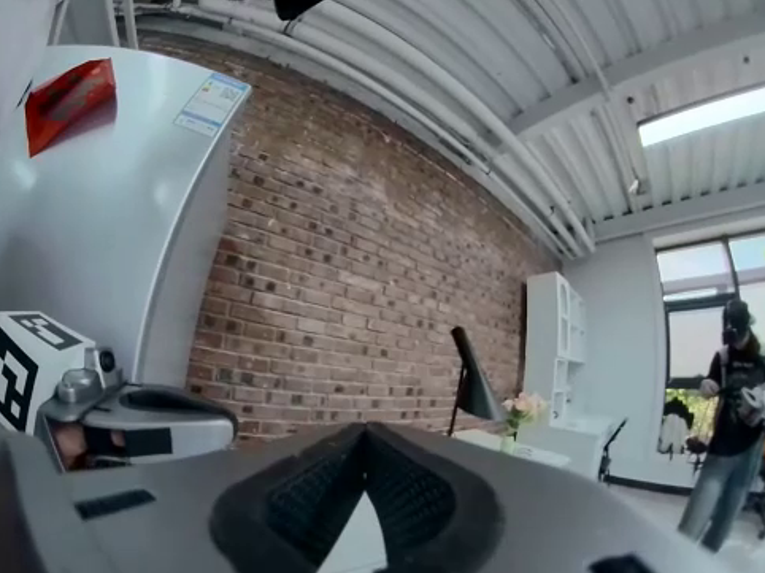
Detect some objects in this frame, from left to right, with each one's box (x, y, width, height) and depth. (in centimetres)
- black desk lamp: [448, 327, 58, 109]; 59.3 cm
- flower bouquet: [500, 392, 48, 62]; 75.9 cm
- white shelf unit: [524, 273, 63, 152]; 155.7 cm

